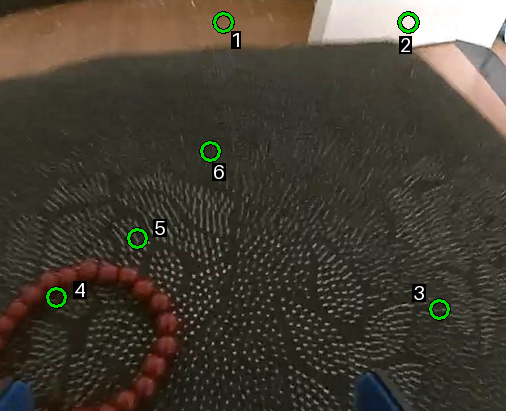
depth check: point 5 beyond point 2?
No
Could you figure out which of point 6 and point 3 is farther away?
Point 6
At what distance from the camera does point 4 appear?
Approximately 12.7 cm
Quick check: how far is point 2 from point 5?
Approximately 123.4 cm
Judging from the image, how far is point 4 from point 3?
Approximately 15.0 cm
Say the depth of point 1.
Approximately 113.5 cm
